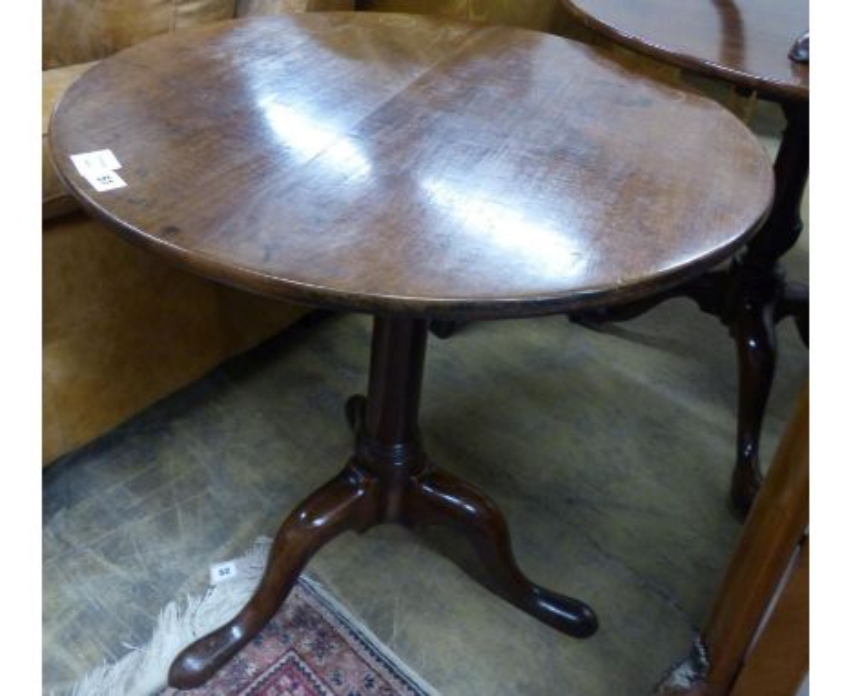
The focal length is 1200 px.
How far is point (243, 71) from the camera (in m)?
1.407
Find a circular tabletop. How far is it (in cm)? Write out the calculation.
Location: (412, 166)
Edge pixels: (51, 133), (768, 199)
Span in the image = sqrt((768 - 51)^2 + (199 - 133)^2) = 720 px
Real span ≈ 74.4 cm
Depth = focal length * real span / span in the image = 1200 * 74.4 / 720 = 124.0 cm
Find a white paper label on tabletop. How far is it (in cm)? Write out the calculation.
Location: (95, 163)
Edge pixels: (71, 161), (117, 161)
Span in the image = 117 - 71 = 46 px
Real span ≈ 4.5 cm
Depth = focal length * real span / span in the image = 1200 * 4.5 / 46 = 117.4 cm
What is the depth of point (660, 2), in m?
1.724
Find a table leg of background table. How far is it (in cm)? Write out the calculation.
Location: (751, 301)
Edge pixels: (733, 509), (788, 104)
Span in the image = sqrt((788 - 733)^2 + (509 - 104)^2) = 409 px
Real span ≈ 65.6 cm
Depth = focal length * real span / span in the image = 1200 * 65.6 / 409 = 192.5 cm
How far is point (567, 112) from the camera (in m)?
1.387
